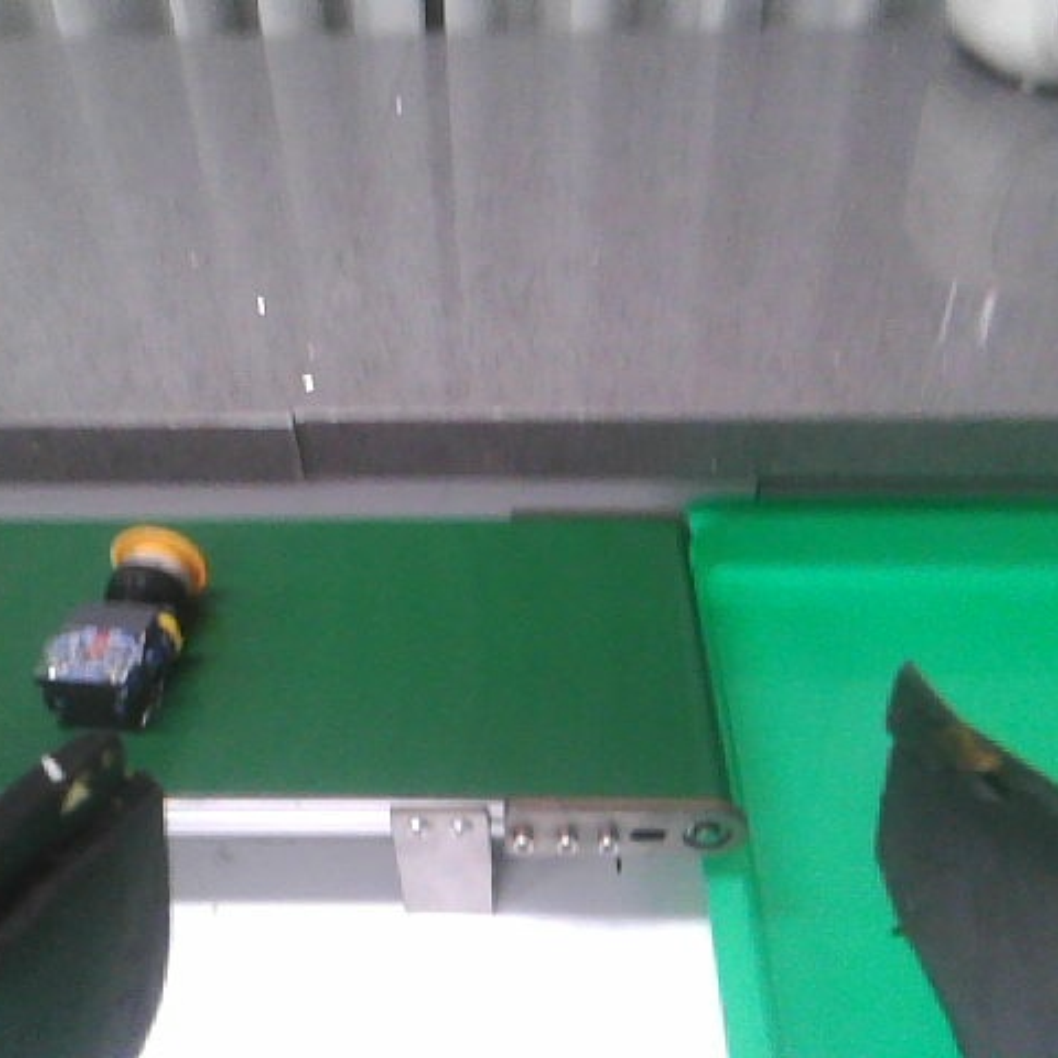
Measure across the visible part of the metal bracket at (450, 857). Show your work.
Physical size ~ 3.4 cm
Edge pixels: (397, 857), (492, 857)
Apparent size = 492 - 397 = 95 px
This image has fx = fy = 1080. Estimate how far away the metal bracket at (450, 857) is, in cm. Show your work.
Depth = focal length * physical size / apparent size = 1080 * 3.4 / 95 = 38.7 cm
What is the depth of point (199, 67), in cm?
92.0
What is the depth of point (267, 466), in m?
0.519
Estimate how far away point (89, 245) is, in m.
0.649
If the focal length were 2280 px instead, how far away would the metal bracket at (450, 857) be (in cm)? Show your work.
Depth = focal length * physical size / apparent size = 2280 * 3.4 / 95 = 81.6 cm
